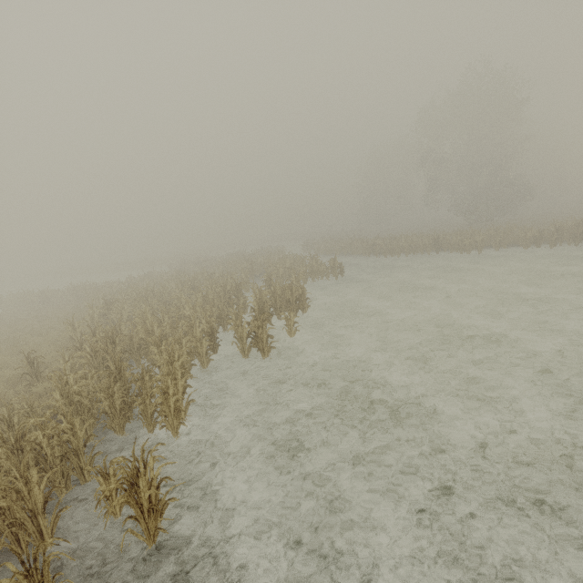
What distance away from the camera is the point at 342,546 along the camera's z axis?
14.6ft

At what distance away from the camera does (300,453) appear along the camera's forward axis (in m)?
6.34

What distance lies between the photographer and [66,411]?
23.2ft

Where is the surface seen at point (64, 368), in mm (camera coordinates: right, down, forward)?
(-5631, 1907, 7223)

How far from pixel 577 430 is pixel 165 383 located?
29.2ft

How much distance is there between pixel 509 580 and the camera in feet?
12.5

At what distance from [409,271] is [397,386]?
15.0m

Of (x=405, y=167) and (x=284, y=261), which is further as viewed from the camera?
(x=405, y=167)

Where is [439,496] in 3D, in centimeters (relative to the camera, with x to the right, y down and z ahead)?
(255, 354, 503)

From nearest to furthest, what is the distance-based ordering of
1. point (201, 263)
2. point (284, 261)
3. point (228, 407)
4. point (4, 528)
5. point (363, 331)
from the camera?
point (4, 528), point (228, 407), point (363, 331), point (284, 261), point (201, 263)

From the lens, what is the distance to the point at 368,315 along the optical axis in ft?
46.0

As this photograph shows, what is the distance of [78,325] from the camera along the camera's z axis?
13.2m

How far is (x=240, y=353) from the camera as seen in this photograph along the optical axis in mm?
11625

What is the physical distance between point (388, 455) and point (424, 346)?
5.32 m

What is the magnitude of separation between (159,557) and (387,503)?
149 inches

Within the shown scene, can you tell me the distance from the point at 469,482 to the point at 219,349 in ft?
31.1

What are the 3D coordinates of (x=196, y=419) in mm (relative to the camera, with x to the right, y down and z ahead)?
(-2564, 3447, 7852)

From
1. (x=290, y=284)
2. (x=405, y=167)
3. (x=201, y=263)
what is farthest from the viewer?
(x=405, y=167)

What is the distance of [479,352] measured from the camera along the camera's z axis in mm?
9445

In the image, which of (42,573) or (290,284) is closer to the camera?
(42,573)

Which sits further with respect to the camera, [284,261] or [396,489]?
[284,261]

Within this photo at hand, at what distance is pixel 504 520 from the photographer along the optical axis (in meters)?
4.54
